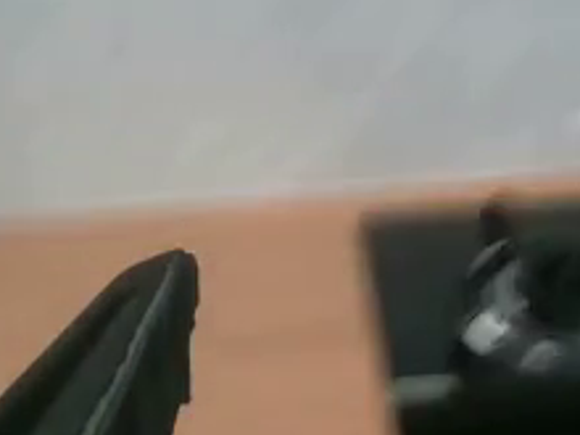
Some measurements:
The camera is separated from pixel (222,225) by 81.3 centimetres.
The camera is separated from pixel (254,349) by 63.6 centimetres.
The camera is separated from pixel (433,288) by 67.2 centimetres.
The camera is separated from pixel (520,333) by 60.8 centimetres.
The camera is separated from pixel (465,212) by 77.7 centimetres.
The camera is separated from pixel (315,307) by 67.5 centimetres.
